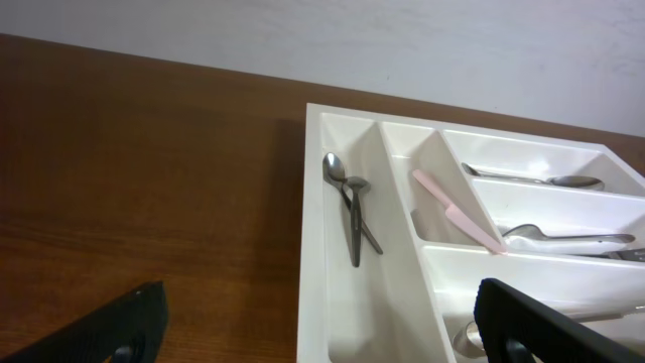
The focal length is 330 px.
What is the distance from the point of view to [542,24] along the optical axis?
534 millimetres

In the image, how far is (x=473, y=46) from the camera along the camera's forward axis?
560mm

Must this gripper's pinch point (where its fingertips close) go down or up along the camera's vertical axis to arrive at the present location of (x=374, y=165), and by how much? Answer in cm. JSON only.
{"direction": "up", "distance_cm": 5.3}

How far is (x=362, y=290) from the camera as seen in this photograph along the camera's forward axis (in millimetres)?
281

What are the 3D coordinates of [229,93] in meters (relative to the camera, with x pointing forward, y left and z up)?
(0.525, 0.151, 0.142)

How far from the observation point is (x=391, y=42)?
0.56 m

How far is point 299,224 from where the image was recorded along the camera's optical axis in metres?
0.33

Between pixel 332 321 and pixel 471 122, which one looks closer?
pixel 332 321

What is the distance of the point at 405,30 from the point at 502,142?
0.825 ft

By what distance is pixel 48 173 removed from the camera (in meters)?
0.33

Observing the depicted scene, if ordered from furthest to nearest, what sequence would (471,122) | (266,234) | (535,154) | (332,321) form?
(471,122), (535,154), (266,234), (332,321)

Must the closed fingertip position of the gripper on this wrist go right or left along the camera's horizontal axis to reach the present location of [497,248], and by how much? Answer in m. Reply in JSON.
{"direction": "right", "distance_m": 0.150}

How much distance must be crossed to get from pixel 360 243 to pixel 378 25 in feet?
1.31

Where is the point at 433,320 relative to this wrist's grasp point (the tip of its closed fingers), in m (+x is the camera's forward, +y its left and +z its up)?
(0.120, -0.074, -0.058)

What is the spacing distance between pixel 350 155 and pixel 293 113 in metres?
0.13

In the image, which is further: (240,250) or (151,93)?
(151,93)

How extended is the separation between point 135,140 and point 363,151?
0.922ft

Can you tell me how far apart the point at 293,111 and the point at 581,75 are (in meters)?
0.52

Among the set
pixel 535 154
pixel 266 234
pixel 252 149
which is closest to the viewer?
pixel 266 234

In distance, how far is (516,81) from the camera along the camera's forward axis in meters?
0.59

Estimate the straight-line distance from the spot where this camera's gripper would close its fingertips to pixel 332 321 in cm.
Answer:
17.8

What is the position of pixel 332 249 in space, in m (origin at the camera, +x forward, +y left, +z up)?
(0.309, -0.008, -0.064)

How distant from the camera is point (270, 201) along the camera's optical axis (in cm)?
34.9

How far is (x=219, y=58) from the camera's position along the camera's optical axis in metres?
0.58

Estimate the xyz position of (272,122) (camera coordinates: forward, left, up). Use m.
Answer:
(0.473, 0.074, 0.086)

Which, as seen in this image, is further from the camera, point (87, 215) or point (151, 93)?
point (151, 93)

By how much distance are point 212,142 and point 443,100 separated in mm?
436
